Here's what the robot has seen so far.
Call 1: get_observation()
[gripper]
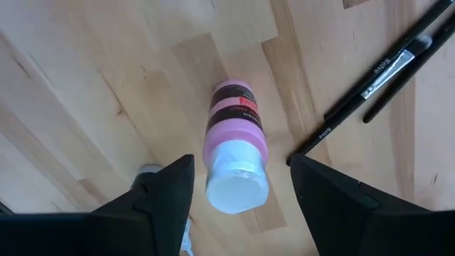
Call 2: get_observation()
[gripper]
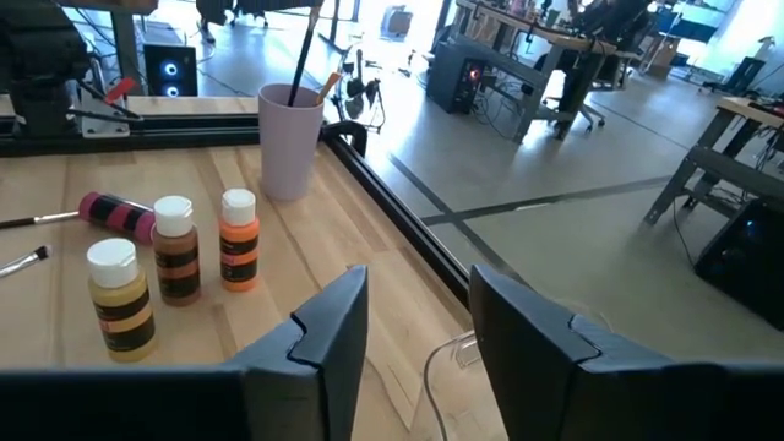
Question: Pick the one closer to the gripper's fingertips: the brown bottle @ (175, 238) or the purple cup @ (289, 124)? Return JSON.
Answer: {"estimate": "brown bottle"}

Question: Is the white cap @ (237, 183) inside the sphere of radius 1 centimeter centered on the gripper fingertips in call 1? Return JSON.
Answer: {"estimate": false}

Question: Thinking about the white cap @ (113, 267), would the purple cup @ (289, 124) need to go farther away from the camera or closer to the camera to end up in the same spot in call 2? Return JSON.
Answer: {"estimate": "closer"}

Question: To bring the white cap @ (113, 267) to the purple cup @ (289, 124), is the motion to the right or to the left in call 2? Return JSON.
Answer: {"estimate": "right"}

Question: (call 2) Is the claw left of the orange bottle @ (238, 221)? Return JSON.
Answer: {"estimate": false}

